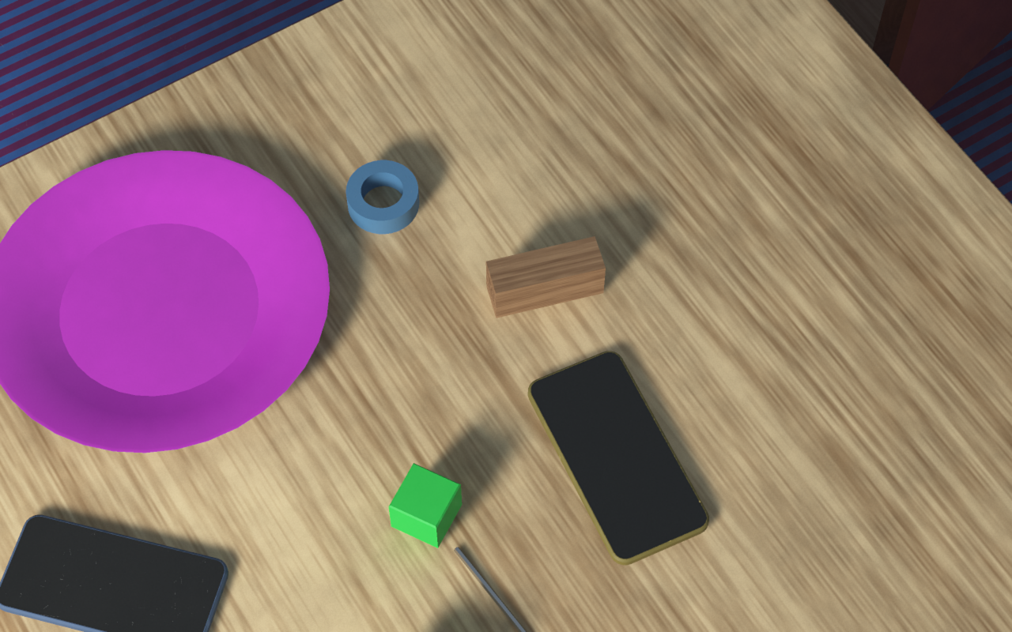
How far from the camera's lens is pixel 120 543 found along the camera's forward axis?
131.4cm

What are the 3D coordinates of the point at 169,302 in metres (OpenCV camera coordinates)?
(-0.248, -0.010, 1.412)

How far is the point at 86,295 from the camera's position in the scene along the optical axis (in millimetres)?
1415

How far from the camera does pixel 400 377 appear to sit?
1.386 meters

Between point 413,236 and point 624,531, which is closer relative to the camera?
point 624,531

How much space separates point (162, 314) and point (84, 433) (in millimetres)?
114

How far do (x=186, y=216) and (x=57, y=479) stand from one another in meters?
0.227

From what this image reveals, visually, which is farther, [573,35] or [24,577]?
[573,35]

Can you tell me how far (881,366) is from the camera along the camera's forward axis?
139.0 cm

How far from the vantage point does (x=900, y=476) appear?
4.418 feet

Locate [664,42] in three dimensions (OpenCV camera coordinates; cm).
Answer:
(12.7, -21.9, 153.3)

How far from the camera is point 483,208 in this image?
1456 millimetres

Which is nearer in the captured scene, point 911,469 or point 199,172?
point 911,469

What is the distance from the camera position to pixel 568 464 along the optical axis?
134.3cm

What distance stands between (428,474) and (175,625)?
19.6 cm

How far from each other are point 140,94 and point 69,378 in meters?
0.967

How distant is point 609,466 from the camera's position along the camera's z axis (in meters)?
1.342

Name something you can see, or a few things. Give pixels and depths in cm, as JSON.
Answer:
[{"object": "phone", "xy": [617, 457], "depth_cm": 134.5}]
